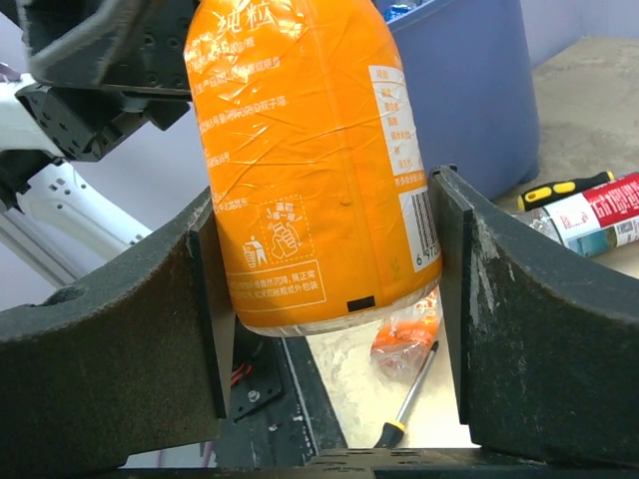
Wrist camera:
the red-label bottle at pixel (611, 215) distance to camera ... 37 cm
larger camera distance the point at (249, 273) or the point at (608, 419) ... The point at (249, 273)
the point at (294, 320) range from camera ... 12 cm
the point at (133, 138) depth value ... 68 cm
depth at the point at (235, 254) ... 12 cm
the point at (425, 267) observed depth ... 12 cm
